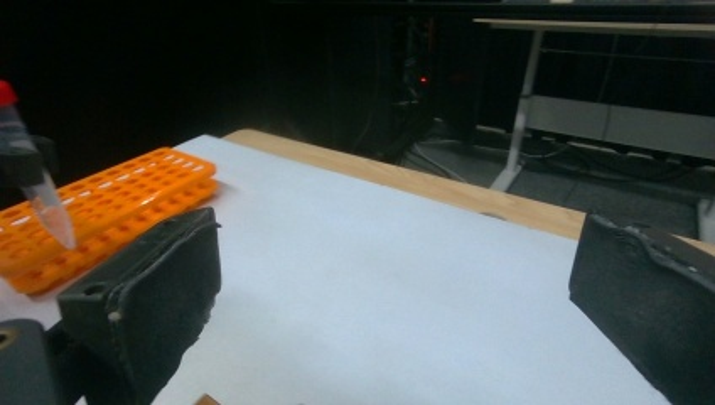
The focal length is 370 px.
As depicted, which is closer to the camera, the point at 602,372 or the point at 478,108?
the point at 602,372

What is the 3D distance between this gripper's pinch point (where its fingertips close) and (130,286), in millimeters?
70

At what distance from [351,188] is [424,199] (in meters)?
0.103

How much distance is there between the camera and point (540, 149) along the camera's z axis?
1.984m

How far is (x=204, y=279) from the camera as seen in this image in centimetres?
8.4

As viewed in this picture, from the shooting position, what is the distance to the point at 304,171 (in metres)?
0.567

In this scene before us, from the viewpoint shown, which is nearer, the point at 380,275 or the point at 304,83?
the point at 380,275

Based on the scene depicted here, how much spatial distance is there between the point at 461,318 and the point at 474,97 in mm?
1522

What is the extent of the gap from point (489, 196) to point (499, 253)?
0.492 feet

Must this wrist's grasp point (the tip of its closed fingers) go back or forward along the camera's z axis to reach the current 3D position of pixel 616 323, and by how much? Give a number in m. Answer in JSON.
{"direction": "back", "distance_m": 0.035}

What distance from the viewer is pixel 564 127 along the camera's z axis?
5.178ft

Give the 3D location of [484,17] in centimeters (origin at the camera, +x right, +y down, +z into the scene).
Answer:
(35.2, -50.7, 100.3)

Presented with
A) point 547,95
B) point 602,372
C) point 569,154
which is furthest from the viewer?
point 569,154

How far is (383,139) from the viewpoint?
5.824 feet

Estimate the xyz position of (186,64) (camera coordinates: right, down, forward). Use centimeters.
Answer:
(-60.0, -48.2, 128.3)

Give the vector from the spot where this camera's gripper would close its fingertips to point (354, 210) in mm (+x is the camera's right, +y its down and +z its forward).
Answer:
(-11, 4, 361)

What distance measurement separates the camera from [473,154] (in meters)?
2.001

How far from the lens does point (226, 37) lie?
55.89 inches

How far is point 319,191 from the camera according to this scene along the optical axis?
0.517 metres

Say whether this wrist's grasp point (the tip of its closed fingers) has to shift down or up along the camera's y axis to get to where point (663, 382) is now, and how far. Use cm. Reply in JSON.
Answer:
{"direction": "down", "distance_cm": 2.7}

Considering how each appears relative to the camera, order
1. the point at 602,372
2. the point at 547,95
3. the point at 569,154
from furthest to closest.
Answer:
the point at 569,154 > the point at 547,95 > the point at 602,372

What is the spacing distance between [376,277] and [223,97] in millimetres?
1328

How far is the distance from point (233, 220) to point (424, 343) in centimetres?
28.2

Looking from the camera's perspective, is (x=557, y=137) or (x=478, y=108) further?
(x=557, y=137)

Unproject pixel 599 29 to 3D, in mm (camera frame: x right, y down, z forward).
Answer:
(640, -455, 959)

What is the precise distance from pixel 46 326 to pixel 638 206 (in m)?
1.891

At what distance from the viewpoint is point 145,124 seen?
118.6 cm
